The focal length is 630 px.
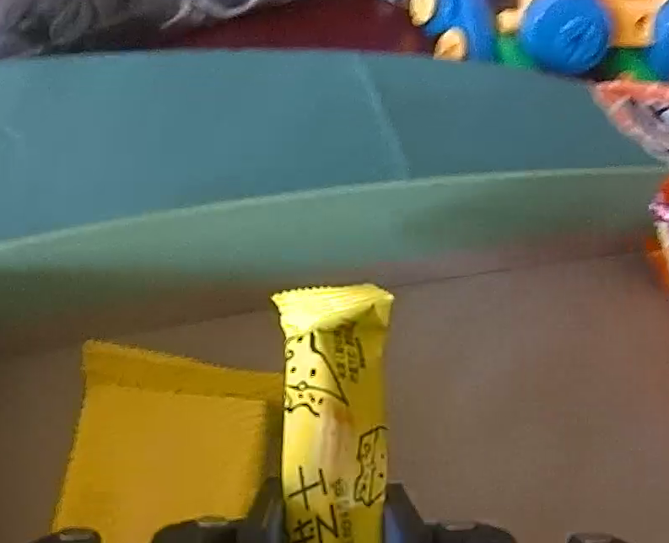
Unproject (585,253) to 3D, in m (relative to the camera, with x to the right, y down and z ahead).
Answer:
(0.117, -0.011, 0.280)

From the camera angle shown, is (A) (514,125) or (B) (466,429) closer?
(B) (466,429)

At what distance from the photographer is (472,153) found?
32.1 centimetres

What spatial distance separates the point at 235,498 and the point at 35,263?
0.095 m

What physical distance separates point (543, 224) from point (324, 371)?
0.146 metres

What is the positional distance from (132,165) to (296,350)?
170 mm

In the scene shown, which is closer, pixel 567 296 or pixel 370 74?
pixel 567 296

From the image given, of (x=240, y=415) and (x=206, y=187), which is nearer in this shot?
(x=240, y=415)

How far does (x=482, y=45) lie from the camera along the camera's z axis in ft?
1.392

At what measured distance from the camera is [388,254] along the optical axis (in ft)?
0.772

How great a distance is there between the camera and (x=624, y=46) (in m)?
0.460

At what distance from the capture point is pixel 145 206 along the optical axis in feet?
0.872

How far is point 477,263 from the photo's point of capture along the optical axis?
259 millimetres

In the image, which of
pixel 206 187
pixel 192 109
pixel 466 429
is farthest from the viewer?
pixel 192 109

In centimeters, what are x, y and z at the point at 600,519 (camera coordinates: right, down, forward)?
(9.9, 8.9, 20.4)

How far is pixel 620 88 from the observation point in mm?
397

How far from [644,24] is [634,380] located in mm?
346

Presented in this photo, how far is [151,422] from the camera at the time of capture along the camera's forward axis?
182mm

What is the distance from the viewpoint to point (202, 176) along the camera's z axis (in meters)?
0.281

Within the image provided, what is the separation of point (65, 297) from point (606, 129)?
0.325m

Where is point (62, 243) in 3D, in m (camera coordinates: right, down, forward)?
(-0.083, -0.010, 0.181)

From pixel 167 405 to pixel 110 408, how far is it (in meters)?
0.018

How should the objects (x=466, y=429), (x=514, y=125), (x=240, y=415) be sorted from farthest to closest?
(x=514, y=125), (x=466, y=429), (x=240, y=415)
